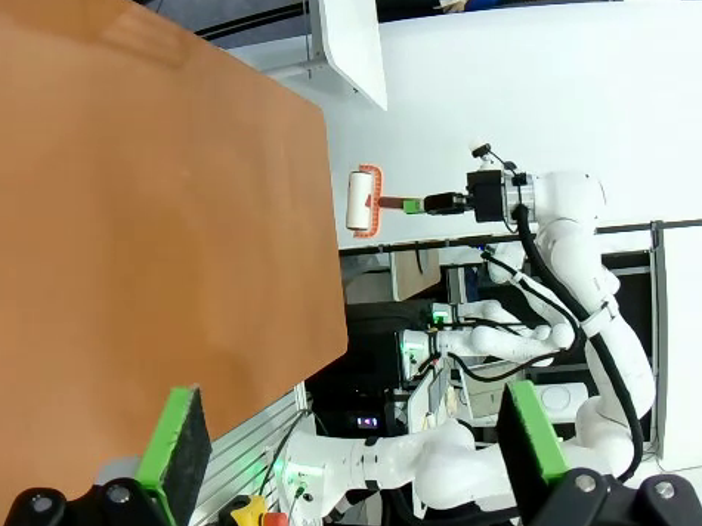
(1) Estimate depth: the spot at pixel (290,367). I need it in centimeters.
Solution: ~96 cm.
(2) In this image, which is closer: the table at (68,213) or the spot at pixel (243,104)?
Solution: The table at (68,213).
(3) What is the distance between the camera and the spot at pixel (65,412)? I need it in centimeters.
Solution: ~45 cm.
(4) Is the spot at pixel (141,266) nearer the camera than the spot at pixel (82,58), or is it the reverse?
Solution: The spot at pixel (82,58).
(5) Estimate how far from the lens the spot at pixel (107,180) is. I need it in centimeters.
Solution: ~54 cm.
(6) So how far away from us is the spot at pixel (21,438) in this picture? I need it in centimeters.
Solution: ~39 cm.
